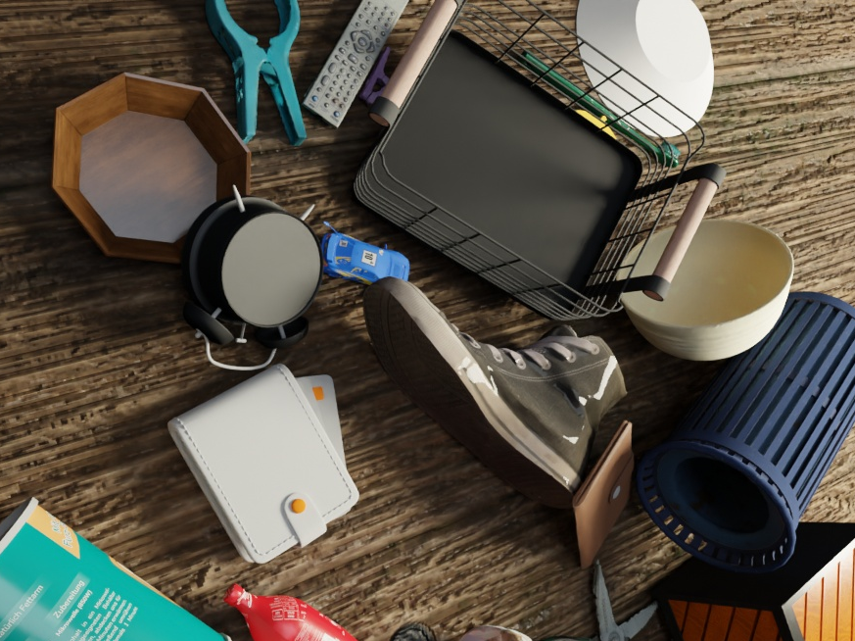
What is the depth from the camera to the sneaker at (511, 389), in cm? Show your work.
Edge pixels: (365, 288), (613, 406)
Physical size across the line of sight ≈ 21.2 cm
Apparent size = √((613 − 365)² + (406 − 288)²) = 275 px
Focal length ≈ 900 px
Depth = focal length × physical size ÷ apparent size = 900 × 21.2 ÷ 275 = 69.4 cm
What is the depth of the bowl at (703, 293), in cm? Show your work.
Edge pixels: (621, 272), (794, 272)
Physical size across the line of sight ≈ 15.3 cm
Apparent size = 794 − 621 = 173 px
Depth = focal length × physical size ÷ apparent size = 900 × 15.3 ÷ 173 = 79.6 cm
